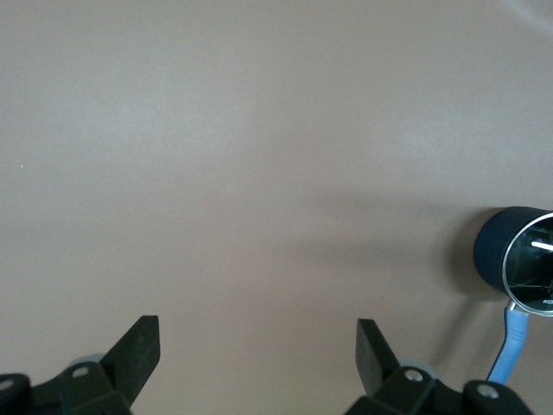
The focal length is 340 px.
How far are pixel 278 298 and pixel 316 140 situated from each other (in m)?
0.29

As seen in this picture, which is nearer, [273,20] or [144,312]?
[273,20]

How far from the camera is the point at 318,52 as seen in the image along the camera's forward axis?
1.813 feet

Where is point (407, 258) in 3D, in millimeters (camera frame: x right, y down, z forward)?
(234, 85, 609)

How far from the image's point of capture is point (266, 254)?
1.966 ft

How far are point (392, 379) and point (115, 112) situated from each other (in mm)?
587

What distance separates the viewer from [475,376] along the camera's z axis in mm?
650

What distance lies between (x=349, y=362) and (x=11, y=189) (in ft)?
2.22

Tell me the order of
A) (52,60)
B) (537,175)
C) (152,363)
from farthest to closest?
(537,175), (52,60), (152,363)

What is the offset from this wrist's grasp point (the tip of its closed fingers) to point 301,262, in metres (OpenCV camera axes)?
(0.051, 0.030, 0.439)

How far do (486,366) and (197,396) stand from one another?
564 mm

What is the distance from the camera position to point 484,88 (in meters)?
0.57

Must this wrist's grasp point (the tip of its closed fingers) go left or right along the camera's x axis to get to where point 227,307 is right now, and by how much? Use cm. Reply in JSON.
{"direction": "left", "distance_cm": 8.4}

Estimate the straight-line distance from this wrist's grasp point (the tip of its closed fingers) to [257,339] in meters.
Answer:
0.49

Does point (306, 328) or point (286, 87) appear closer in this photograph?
point (286, 87)

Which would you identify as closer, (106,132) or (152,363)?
(152,363)

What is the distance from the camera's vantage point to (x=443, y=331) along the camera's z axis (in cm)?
63.3

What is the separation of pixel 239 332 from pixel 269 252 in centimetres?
16.1

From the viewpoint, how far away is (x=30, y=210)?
57.3cm

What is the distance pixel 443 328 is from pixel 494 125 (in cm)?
38.2

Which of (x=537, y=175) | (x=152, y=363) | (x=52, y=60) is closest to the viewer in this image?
(x=152, y=363)

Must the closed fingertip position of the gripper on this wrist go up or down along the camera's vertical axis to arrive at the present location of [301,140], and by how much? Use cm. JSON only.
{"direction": "up", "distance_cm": 18.3}

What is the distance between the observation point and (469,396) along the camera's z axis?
0.10 m

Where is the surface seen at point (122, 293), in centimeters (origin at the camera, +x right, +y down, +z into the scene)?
(-28.3, 14.8, 60.0)

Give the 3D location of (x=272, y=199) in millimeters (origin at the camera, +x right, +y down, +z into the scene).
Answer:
(-12, -21, 585)

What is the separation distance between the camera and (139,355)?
0.427 ft

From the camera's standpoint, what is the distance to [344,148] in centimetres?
57.7
